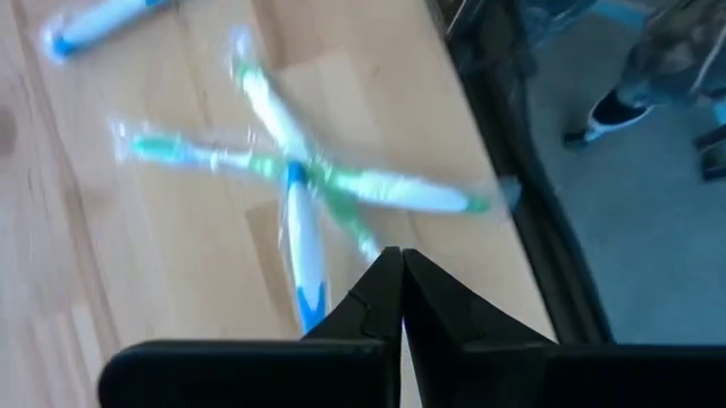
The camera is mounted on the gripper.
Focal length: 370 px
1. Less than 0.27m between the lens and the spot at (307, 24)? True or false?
True
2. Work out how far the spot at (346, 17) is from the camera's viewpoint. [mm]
208
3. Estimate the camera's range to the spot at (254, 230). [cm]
19.7
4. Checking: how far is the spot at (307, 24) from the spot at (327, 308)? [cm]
15.7
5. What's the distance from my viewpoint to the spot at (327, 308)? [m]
0.183
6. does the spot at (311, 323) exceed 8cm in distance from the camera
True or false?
True
